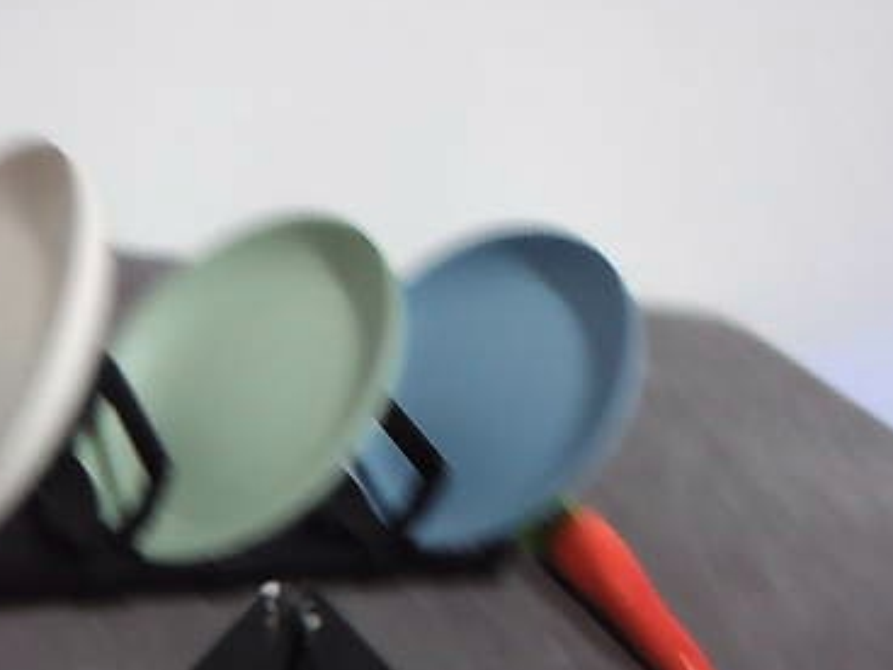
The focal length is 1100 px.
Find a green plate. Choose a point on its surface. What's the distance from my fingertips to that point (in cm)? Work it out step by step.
Where the fingertips would meet: at (298, 664), depth: about 12.3 cm
Green plate: at (253, 382), depth: about 56.9 cm
Ahead = object depth - fingertip depth = 56.9 - 12.3 = 44.6 cm
Right of the fingertips: about -2.0 cm
Down from the fingertips: about -3.9 cm
Distance = sqrt(ahead^2 + right^2 + down^2) = sqrt(44.6^2 + (-2.0)^2 + (-3.9)^2) = 44.8 cm
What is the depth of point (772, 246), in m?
1.212
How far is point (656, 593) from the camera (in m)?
0.665
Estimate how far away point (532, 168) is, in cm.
101.2
